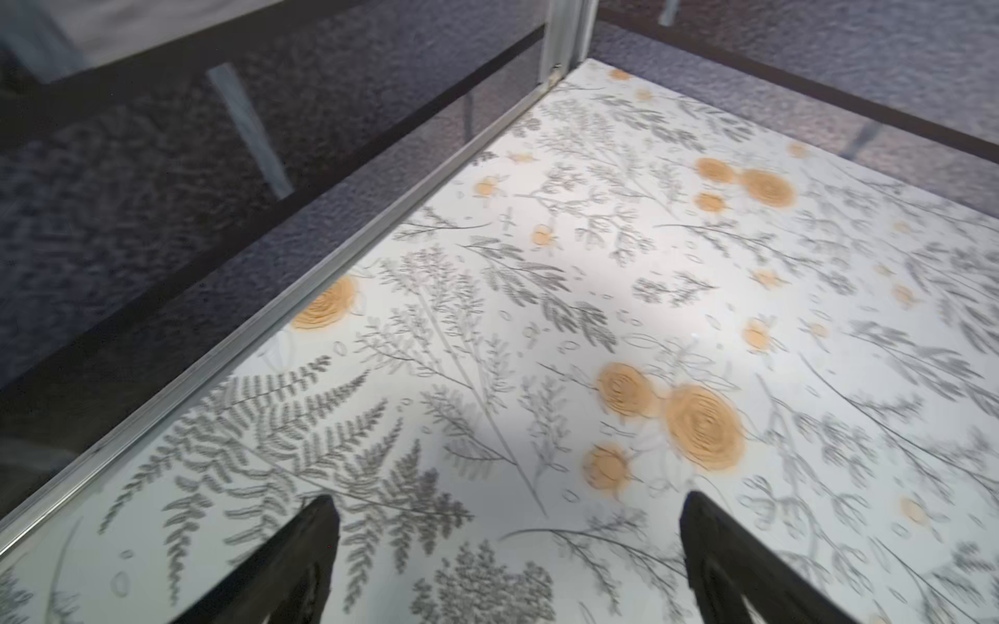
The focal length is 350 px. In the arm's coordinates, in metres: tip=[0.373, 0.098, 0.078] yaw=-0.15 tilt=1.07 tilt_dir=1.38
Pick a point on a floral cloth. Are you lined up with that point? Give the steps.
Floral cloth: pixel (667, 306)
Spot straight below the gripper: (493, 528)
Gap right in the picture ≈ 0.104 m
Gap up in the picture ≈ 0.109 m
Picture right, in the arm's axes = (cos(yaw), sin(yaw)) = (cos(-0.15), sin(-0.15)) = (0.989, -0.149)
Picture up, in the arm's axes = (-sin(yaw), cos(yaw)) = (0.149, 0.989)
Move = gap right · picture right + gap up · picture up = 0.104 · (0.989, -0.149) + 0.109 · (0.149, 0.989) = (0.119, 0.092) m
Target = tip + move = (0.373, 0.098) + (0.119, 0.092) = (0.492, 0.190) m
Length of the move = √(0.119² + 0.092²) = 0.150 m
Lined up (within 0.02 m)? 0.150 ≥ 0.02, so no
